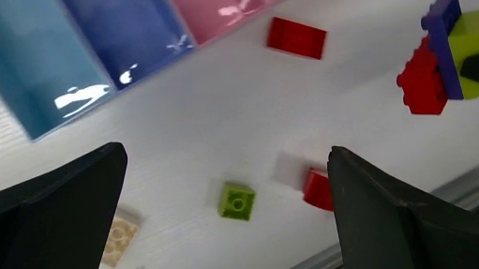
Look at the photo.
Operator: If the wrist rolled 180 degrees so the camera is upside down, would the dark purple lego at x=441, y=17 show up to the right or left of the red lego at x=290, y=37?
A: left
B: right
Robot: A: left
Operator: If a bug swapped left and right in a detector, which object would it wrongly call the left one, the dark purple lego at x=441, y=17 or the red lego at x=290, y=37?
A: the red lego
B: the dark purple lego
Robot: B: the dark purple lego
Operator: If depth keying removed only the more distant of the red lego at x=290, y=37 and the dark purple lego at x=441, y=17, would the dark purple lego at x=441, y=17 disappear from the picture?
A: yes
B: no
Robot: B: no
